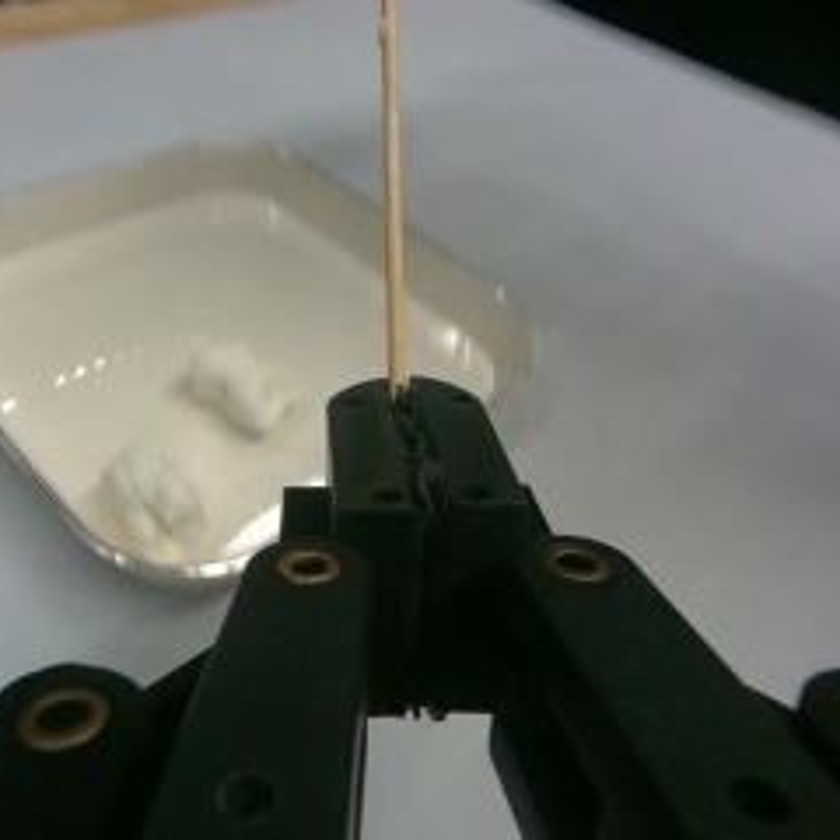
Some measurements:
<question>If the image were flipped top to bottom before planning, on which side, left or right, would the shallow white tray @ (64, 285) appear?</question>
<answer>Left</answer>
<question>Rotating the image by a half turn, which half holds the white marshmallow @ (239, 386), right or left?</question>
<answer>Right</answer>
